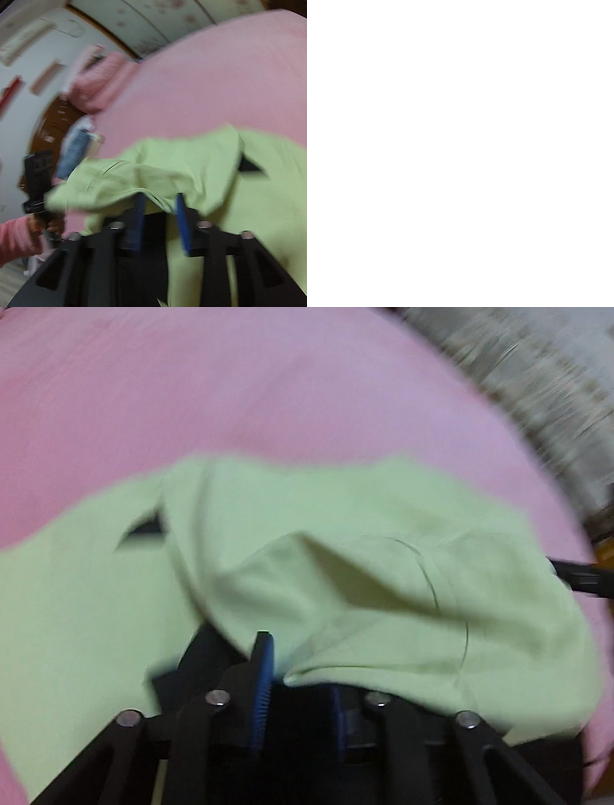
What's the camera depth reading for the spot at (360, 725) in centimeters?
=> 7.5 cm.
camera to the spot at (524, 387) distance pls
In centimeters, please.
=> 98.6 cm.
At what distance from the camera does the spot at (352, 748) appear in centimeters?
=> 6.6 cm.
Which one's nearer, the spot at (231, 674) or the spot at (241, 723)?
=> The spot at (241, 723).
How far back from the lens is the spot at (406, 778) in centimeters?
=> 4.9 cm.
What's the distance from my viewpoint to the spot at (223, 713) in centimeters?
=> 7.6 cm.
